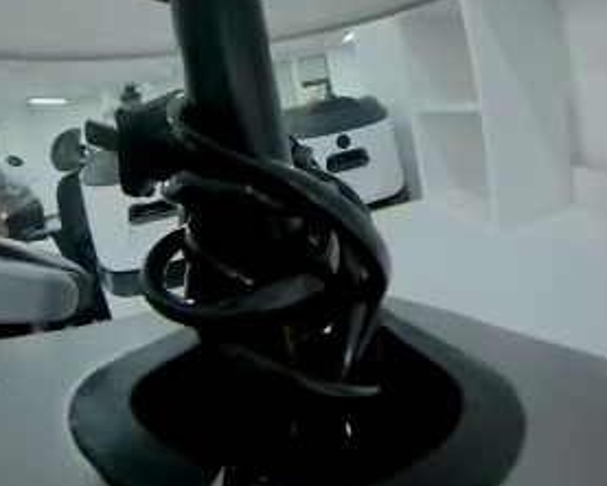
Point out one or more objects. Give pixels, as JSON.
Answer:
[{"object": "dark stem", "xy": [220, 71]}]

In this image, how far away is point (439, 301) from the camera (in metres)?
0.506

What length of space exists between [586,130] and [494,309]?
0.459 m

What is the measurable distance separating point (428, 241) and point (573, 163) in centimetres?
37.2

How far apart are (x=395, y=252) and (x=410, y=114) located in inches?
14.30

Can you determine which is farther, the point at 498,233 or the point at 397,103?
the point at 397,103

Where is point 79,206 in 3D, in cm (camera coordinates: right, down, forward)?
(-83.5, -8.4, 113.4)

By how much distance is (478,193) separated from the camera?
2.632ft

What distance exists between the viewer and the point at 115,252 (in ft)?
3.478

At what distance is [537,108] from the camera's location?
532 mm

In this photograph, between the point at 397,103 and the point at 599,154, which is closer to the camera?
the point at 599,154

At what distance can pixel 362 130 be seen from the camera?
1.150m

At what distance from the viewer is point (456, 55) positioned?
72.4 cm

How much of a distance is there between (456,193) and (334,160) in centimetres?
48.0

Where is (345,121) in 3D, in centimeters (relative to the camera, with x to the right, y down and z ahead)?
(15.3, -43.0, 113.7)

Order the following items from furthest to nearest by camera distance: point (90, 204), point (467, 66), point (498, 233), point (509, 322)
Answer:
point (90, 204)
point (467, 66)
point (498, 233)
point (509, 322)

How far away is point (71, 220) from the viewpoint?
3.835ft

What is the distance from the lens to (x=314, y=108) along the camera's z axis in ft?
3.802
